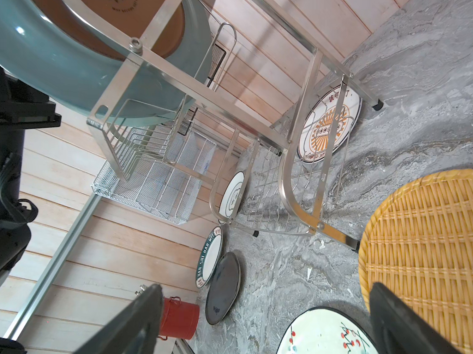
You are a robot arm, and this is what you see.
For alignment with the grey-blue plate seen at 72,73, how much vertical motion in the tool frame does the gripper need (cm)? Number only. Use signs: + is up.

7.8

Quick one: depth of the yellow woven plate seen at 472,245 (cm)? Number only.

19.1

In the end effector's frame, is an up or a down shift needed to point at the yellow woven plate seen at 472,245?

down

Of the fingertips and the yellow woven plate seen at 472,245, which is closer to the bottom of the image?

the fingertips

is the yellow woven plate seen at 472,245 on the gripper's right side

yes

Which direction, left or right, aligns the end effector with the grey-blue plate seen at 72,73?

left

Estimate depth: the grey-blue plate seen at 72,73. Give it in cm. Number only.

18.7

